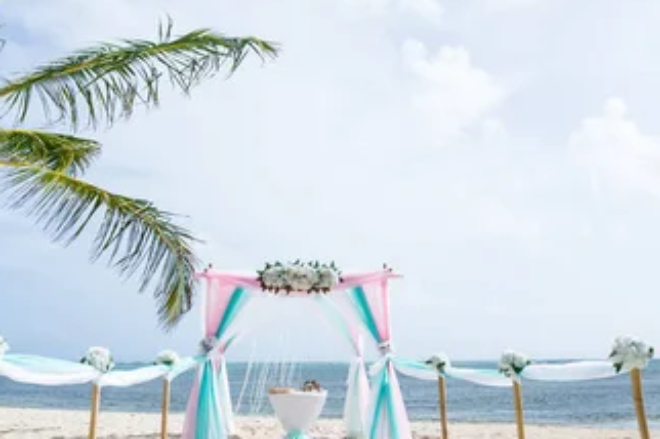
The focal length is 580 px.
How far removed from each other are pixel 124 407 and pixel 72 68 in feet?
55.7

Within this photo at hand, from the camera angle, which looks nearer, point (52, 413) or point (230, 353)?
point (230, 353)

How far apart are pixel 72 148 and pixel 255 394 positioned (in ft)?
13.3

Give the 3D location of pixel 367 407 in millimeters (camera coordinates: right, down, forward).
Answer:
(500, 2545, 8004)

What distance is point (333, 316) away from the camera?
25.5ft

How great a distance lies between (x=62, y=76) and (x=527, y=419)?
15.8 m

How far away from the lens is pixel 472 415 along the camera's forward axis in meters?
17.7

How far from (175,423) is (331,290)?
6.67m

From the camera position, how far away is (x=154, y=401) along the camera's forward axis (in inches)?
910

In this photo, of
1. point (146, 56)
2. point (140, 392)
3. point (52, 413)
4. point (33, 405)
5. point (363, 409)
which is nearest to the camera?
point (146, 56)

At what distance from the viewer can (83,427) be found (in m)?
9.80

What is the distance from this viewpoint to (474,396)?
24.5m

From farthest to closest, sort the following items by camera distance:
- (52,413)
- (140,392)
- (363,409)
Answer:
(140,392) → (52,413) → (363,409)

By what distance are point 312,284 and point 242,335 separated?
1.20 metres

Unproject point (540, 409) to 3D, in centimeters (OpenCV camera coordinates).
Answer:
(705, 638, 2007)

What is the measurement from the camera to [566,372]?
4.53 m

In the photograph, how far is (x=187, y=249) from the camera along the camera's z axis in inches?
323

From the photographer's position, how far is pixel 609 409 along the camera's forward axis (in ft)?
62.3

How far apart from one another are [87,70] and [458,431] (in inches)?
345

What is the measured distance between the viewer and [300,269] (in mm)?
7272

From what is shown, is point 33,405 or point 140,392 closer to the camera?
point 33,405

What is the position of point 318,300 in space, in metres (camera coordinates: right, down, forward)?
(-0.16, 1.06, 7.64)

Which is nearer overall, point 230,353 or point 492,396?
point 230,353
